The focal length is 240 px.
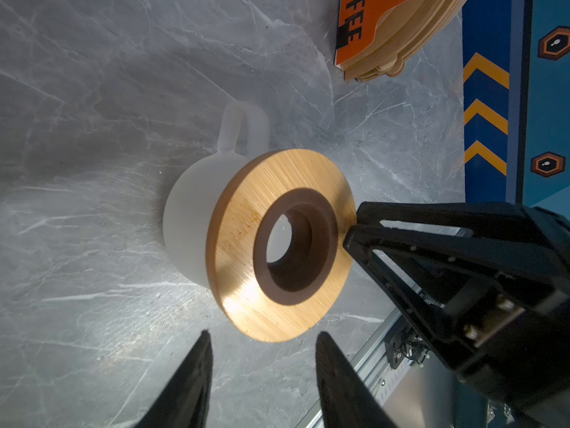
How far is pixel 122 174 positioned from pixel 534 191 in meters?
0.728

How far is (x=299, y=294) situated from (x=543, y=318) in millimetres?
99

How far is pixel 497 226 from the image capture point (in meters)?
0.140

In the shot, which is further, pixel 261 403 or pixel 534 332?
pixel 261 403

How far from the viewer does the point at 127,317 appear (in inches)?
6.64

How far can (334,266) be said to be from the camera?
0.153 m

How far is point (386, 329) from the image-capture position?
419 millimetres

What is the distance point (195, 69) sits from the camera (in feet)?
0.580

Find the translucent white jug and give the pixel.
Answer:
(187, 218)

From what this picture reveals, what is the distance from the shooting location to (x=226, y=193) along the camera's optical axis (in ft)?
0.343

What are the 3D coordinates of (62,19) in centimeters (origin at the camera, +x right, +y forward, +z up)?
(-13.1, 12.7, 10.7)

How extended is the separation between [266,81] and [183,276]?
0.578 feet

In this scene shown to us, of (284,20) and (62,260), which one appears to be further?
(284,20)

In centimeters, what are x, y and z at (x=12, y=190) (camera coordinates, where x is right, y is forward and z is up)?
(-15.6, 12.3, 1.3)

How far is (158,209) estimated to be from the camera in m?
0.173

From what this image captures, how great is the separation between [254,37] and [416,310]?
0.225 metres

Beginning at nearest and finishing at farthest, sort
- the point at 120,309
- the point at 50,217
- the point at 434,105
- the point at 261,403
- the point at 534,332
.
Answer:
the point at 534,332 < the point at 50,217 < the point at 120,309 < the point at 261,403 < the point at 434,105

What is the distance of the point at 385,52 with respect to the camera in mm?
256
